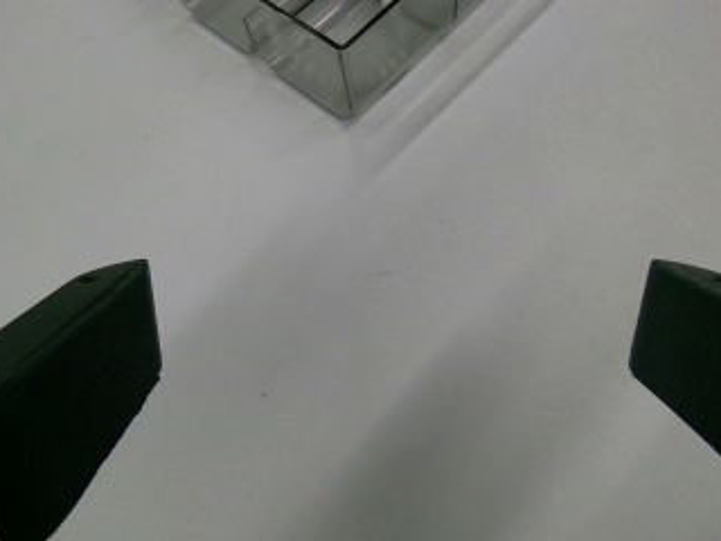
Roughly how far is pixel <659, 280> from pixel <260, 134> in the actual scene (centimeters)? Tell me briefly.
Looks like 16.5 cm.
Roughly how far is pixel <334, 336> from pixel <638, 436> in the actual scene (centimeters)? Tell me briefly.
Looks like 10.0 cm.
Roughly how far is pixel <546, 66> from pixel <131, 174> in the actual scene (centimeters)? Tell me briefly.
Looks like 18.0 cm.
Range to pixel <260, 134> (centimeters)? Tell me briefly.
Roughly 20.7 cm from the viewpoint.
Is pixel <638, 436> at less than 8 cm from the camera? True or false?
false
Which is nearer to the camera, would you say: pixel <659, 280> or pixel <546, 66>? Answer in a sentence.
I'd say pixel <659, 280>.
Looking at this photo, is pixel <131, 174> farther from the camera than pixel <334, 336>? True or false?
true
